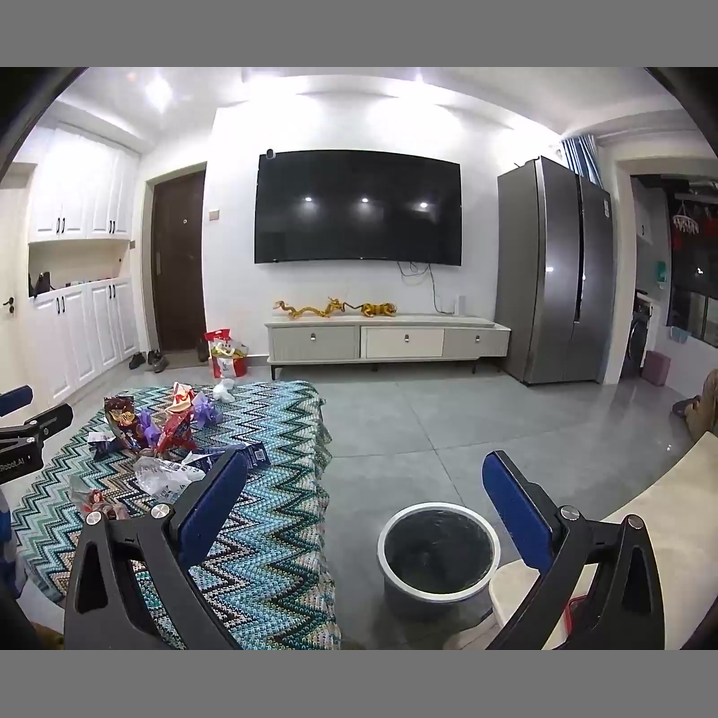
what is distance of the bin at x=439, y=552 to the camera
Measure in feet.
1.8
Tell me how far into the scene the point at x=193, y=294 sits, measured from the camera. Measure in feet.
7.9
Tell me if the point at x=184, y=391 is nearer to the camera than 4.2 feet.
Yes.
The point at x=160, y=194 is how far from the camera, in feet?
6.3
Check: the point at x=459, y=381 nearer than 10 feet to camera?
Yes.
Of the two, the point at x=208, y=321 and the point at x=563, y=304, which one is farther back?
point at x=208, y=321
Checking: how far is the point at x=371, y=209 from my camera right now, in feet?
5.7
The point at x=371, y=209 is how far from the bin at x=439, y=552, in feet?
6.6
